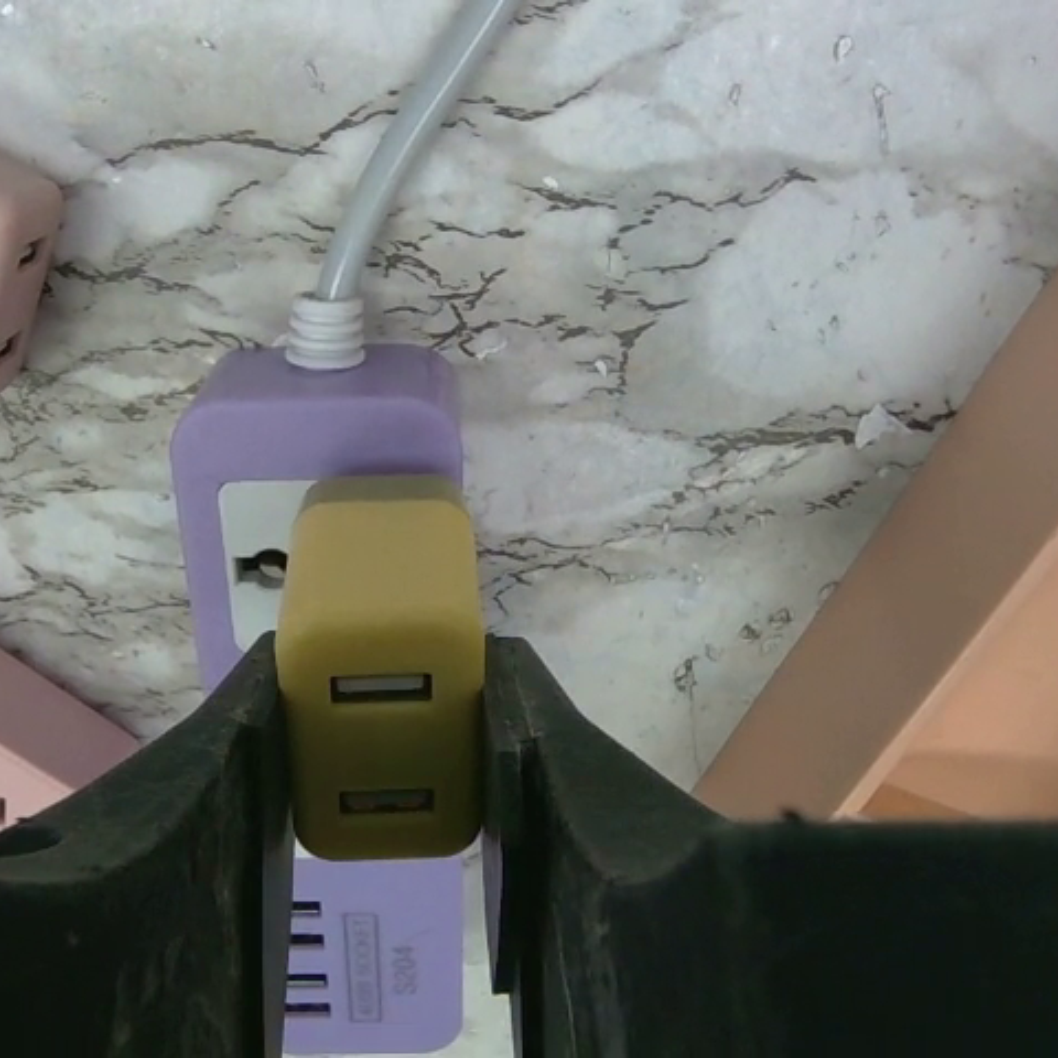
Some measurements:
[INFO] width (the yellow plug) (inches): 1.0
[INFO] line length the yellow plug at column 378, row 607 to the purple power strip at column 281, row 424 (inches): 1.8
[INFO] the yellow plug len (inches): 2.2
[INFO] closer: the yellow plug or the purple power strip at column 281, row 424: yellow plug
